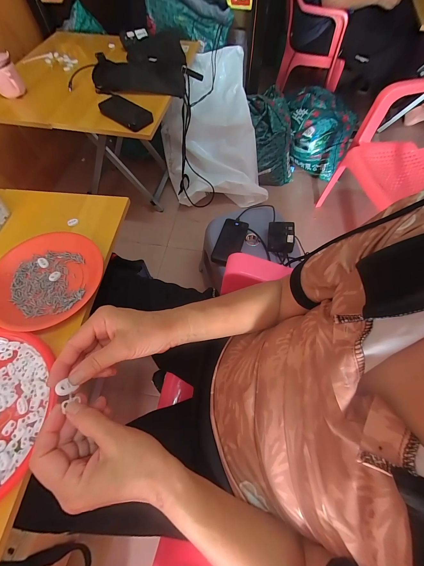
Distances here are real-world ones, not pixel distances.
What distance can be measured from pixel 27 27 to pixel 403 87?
136.3 centimetres

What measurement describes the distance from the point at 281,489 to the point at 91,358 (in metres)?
0.249

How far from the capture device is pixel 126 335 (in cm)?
26.1

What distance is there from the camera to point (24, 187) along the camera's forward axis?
101.7cm

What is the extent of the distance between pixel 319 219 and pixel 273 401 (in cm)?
109.1

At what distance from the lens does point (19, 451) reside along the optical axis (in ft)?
1.063

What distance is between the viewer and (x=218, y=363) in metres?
0.396

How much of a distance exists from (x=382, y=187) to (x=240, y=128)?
58.2 cm

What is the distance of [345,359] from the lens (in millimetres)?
218

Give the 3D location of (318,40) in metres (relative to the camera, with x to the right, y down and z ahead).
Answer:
(0.447, -1.016, 1.024)

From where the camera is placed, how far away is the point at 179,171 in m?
1.108

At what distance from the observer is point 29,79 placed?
0.742 metres

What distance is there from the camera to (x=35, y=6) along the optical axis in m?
0.909

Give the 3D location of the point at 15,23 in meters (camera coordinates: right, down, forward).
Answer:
(-0.743, -0.978, 0.922)

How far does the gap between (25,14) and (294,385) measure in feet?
4.984

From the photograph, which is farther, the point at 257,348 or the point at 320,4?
the point at 320,4

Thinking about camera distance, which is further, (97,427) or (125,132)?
(125,132)

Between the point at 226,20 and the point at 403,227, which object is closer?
the point at 403,227

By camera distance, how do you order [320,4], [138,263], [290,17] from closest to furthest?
[138,263] < [320,4] < [290,17]

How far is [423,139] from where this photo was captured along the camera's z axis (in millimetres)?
1315

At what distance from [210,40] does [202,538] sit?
126.3 cm

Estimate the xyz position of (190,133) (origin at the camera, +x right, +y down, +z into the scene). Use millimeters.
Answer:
(-85, -596, 976)

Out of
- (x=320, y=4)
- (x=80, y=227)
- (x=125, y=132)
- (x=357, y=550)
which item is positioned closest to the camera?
(x=357, y=550)
